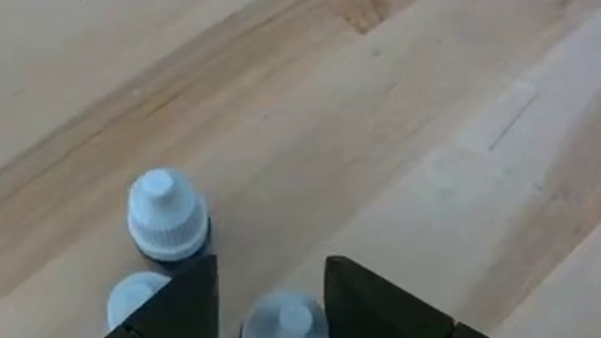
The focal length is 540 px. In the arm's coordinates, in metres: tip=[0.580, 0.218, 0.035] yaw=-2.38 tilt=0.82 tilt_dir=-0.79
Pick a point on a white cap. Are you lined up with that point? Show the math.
White cap: pixel (165, 203)
Going straight down, the gripper lands at: (276, 302)
Offset right in the picture: about -0.023 m
Offset up in the picture: about 0.014 m
Picture right, in the arm's axes = (cos(yaw), sin(yaw)) = (cos(-2.38), sin(-2.38)) = (-0.724, -0.690)
Picture up, in the arm's axes = (-sin(yaw), cos(yaw)) = (0.690, -0.724)
Move = offset right * picture right + offset up * picture up = -0.023 * (-0.724, -0.690) + 0.014 * (0.690, -0.724) = (0.026, 0.006) m
New position = tip + move = (0.580, 0.218) + (0.026, 0.006) = (0.606, 0.224) m
Distance to move = sqrt(0.026^2 + 0.006^2) = 0.027 m
Lined up (within 0.02 m)? 0.027 >= 0.02, so no
